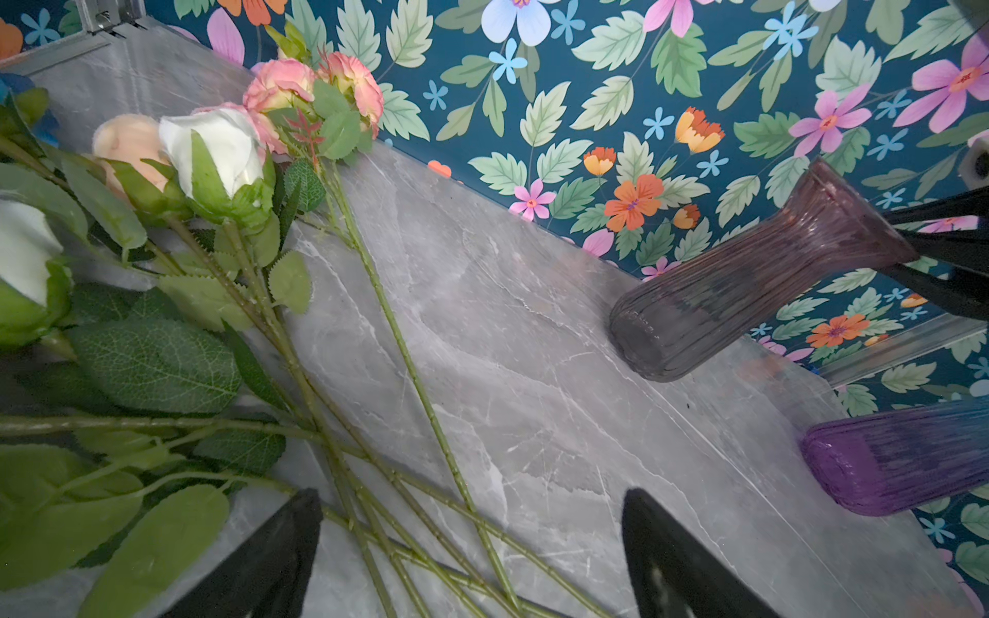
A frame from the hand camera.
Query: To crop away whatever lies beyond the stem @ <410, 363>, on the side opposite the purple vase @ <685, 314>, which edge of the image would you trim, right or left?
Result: left
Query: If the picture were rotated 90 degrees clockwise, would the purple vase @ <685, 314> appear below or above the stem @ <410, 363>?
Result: below
